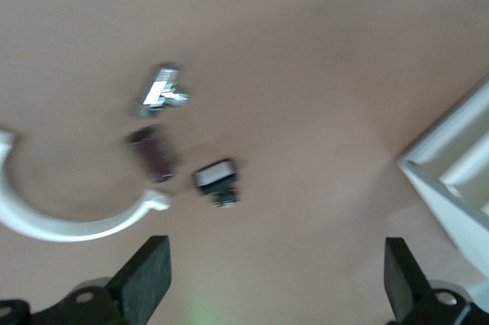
<question>Still short of the white curved clip @ column 16, row 214 after the jaws advance 400 mm straight ahead?</question>
<answer>No</answer>
<question>The white curved clip @ column 16, row 214 on the left side of the tool?</question>
<answer>Yes</answer>
